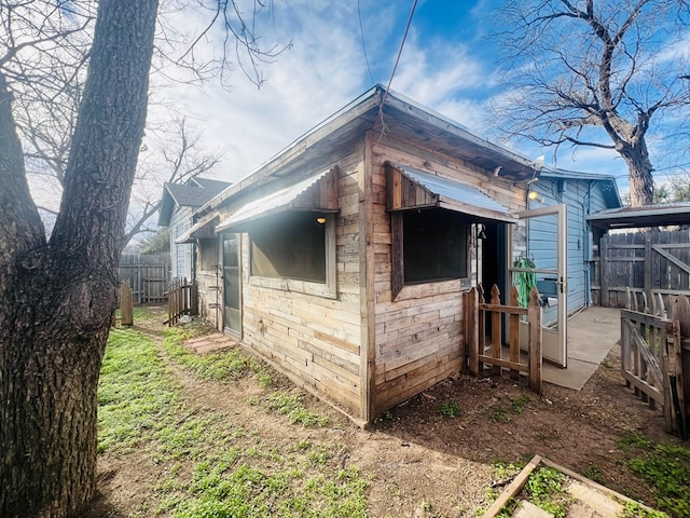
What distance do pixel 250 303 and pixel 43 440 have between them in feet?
12.2

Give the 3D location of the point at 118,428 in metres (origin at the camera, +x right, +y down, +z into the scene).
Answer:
(-2.42, 1.81, 2.96)

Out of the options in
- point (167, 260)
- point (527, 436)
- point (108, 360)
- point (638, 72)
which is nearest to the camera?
point (527, 436)

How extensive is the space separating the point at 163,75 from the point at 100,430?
4077mm

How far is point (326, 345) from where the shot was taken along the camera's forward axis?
3494 millimetres

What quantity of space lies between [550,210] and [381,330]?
3292 mm

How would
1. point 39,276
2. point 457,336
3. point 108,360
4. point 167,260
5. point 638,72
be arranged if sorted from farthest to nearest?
point 167,260
point 638,72
point 108,360
point 457,336
point 39,276

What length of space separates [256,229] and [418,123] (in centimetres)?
319

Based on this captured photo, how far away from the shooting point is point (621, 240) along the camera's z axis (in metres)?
9.18

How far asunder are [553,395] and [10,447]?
5.03 m

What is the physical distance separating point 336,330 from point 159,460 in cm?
203

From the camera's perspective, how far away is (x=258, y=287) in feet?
16.9

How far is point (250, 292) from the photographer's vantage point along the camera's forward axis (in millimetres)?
5477

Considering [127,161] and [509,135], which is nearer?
[127,161]

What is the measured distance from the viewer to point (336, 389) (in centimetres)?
335

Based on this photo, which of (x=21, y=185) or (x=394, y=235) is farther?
(x=394, y=235)

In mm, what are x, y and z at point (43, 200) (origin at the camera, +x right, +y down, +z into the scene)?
(-8198, -1599, 7551)

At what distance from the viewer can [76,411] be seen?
1893 millimetres

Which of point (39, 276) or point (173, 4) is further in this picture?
point (173, 4)

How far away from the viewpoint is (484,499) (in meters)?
2.02

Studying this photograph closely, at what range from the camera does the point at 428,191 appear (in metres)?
2.67

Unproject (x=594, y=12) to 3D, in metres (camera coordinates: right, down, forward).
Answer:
(7.85, -7.75, 8.73)

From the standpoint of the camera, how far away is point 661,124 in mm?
9211
